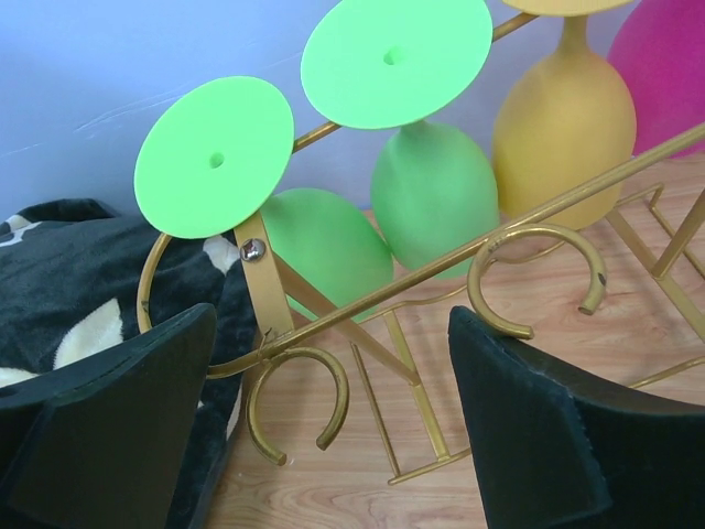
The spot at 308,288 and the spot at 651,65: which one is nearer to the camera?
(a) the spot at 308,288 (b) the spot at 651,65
a
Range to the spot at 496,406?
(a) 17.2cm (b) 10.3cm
b
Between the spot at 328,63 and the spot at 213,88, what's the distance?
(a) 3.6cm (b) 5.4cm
b
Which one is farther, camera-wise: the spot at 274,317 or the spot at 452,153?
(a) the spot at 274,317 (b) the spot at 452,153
b
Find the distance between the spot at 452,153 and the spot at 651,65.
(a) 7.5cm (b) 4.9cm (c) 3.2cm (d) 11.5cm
d
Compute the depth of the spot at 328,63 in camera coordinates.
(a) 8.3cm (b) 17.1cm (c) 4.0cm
b
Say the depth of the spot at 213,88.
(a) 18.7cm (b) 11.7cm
a
